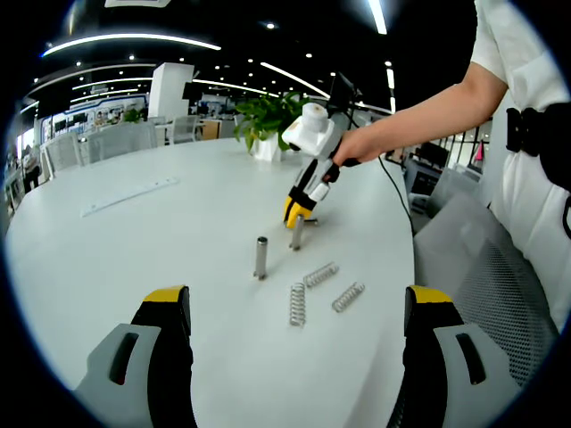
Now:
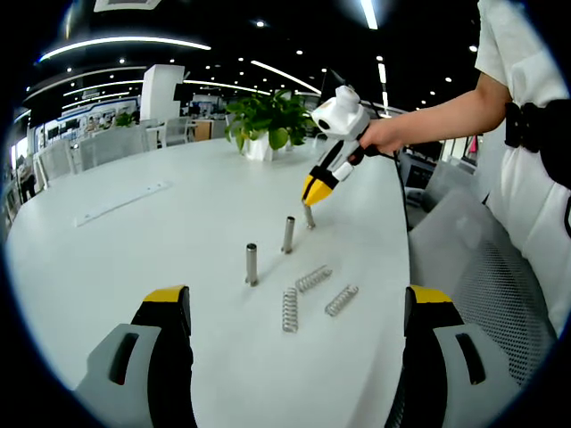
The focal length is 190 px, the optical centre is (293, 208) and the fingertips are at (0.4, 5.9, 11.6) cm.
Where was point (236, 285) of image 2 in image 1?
[244, 279]
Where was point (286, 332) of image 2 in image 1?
[293, 327]
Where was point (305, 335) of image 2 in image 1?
[311, 330]
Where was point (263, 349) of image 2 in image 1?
[269, 343]
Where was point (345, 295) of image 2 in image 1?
[352, 292]
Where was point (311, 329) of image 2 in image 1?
[318, 324]
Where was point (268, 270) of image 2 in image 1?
[276, 265]
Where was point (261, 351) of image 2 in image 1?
[267, 345]
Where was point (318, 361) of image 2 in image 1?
[323, 356]
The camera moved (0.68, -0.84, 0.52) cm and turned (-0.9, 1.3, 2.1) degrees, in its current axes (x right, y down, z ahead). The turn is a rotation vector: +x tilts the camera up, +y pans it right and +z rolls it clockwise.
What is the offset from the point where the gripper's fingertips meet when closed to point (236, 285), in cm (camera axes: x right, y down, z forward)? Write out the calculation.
Same point in image 1: (244, 279)
Lens distortion: small
Without the rotation = (244, 279) rotated by (0.9, -1.3, -2.1) degrees = (242, 278)
Shift in y = 278 - 285 = -7 px, too small to triangulate
Estimated depth ~ 20.9 cm
Right of the camera ~ -6.9 cm
Down from the camera ~ 9.3 cm
Offset = (right, down, depth) - fingertips = (-6.9, 9.3, 20.9) - (0.4, 5.9, 11.6) = (-7.3, 3.4, 9.3) cm
Between the fingers? no
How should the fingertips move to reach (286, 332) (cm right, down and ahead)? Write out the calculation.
Same point in image 1: (293, 327)
Lens distortion: too large to triangulate
Estimated depth ~ 16.3 cm
Right of the camera ~ -0.7 cm
Down from the camera ~ 12.7 cm
Offset = (right, down, depth) - fingertips = (-0.7, 12.7, 16.3) - (0.4, 5.9, 11.6) = (-1.1, 6.8, 4.7) cm
Between the fingers? no
